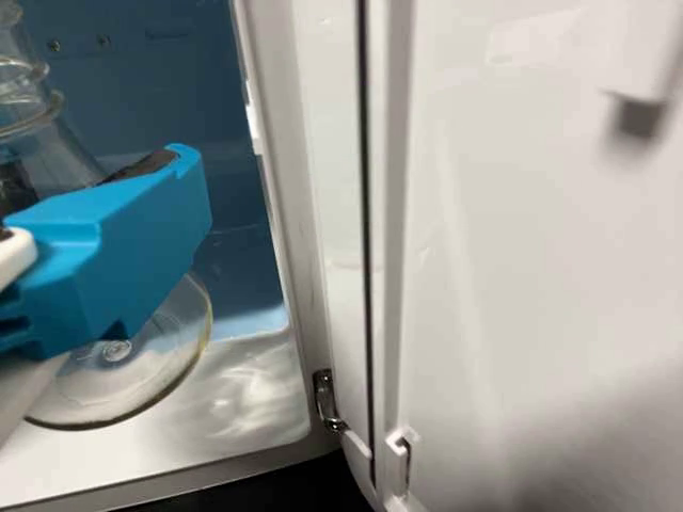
pixel of the door	<513, 267>
incubator floor (x, y)	<244, 411>
